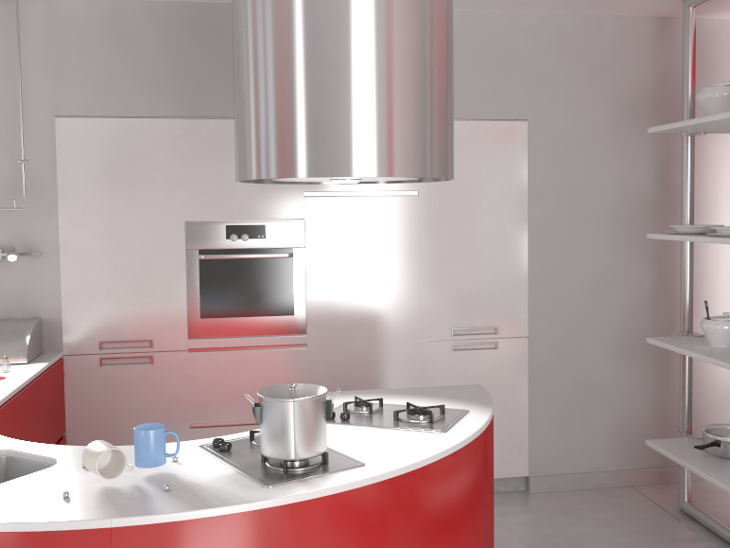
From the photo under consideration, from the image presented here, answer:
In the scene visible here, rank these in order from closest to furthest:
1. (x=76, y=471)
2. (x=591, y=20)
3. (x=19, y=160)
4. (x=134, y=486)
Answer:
(x=134, y=486), (x=76, y=471), (x=19, y=160), (x=591, y=20)

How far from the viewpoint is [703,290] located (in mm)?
4663

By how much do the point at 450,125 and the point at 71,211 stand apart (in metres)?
2.45

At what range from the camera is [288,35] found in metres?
2.18

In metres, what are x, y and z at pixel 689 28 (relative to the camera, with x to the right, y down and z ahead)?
(1.60, -1.21, 4.05)

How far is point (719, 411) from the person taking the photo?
473 centimetres

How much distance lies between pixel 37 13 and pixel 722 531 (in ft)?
13.4

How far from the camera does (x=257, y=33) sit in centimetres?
224

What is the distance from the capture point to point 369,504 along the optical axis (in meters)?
2.17

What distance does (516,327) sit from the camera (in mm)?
4526

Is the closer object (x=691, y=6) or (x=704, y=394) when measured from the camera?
(x=691, y=6)

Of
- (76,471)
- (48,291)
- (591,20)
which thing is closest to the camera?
(76,471)

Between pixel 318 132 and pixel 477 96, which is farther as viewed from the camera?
pixel 477 96

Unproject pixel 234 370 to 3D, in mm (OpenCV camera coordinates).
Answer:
(-664, 493, 4332)

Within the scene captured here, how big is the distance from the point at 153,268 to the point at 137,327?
0.31m

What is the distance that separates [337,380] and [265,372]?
0.38 meters

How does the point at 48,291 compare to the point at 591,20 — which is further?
the point at 591,20

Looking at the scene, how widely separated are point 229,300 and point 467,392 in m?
1.62

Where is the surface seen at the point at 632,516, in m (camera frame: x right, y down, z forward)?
(1.35, 1.23, 4.22)

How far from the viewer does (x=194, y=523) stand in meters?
1.96

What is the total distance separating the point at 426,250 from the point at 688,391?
4.96 ft

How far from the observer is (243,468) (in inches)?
88.7

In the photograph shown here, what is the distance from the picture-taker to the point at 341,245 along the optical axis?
4.36 metres
